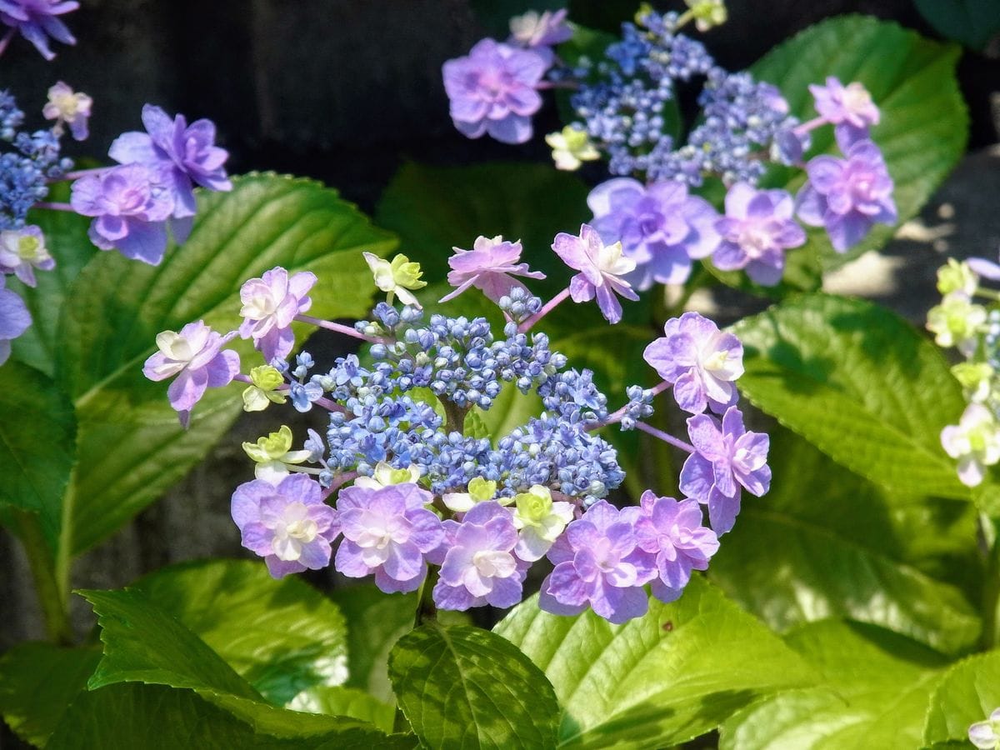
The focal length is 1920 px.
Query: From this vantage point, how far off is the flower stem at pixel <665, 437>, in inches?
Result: 19.9
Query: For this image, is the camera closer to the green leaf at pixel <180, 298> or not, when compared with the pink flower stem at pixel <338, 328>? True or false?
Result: false
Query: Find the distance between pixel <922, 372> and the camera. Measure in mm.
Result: 700
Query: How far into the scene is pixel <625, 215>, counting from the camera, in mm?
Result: 630
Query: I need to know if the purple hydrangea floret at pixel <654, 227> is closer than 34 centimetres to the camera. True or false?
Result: false
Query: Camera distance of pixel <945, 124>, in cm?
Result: 75.9
